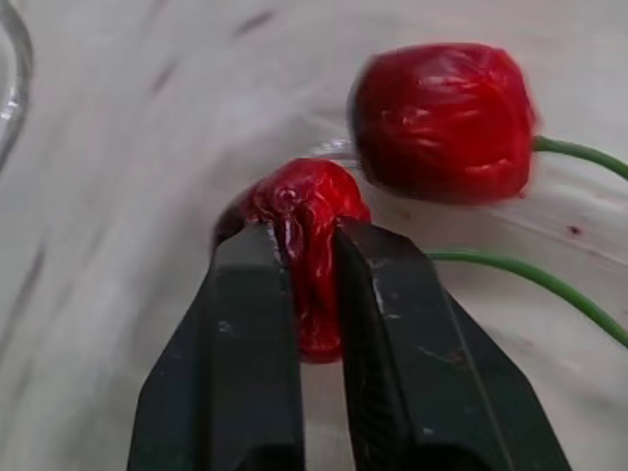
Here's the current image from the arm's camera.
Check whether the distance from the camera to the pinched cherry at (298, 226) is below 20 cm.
Yes
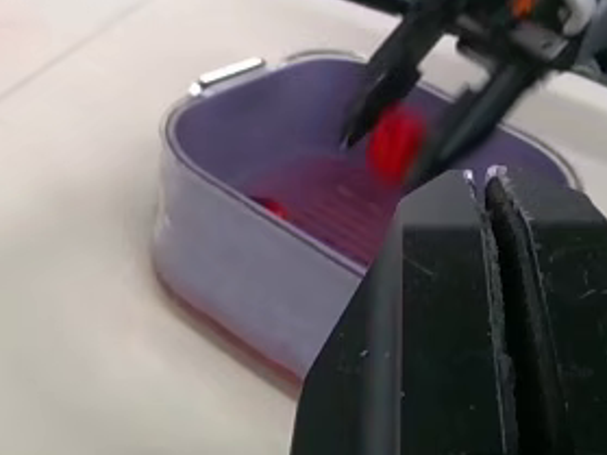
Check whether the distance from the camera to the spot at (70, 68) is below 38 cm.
No
